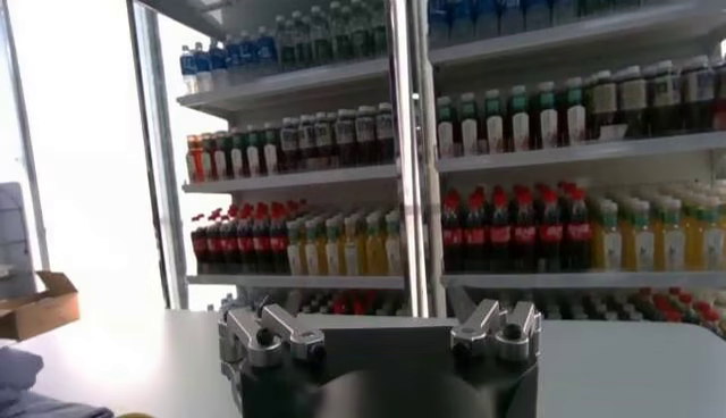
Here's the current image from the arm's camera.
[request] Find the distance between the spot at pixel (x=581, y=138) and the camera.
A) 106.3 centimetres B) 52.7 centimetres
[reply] A) 106.3 centimetres
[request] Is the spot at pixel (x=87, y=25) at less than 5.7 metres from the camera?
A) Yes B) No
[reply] A) Yes
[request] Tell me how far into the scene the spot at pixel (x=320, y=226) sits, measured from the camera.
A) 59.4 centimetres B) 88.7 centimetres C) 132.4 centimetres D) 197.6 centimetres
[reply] C) 132.4 centimetres
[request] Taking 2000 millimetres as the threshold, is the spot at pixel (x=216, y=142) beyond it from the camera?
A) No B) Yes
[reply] A) No
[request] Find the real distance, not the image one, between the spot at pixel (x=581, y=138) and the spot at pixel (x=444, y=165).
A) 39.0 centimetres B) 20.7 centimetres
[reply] A) 39.0 centimetres
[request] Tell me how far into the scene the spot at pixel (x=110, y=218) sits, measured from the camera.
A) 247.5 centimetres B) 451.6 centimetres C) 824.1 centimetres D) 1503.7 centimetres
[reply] A) 247.5 centimetres
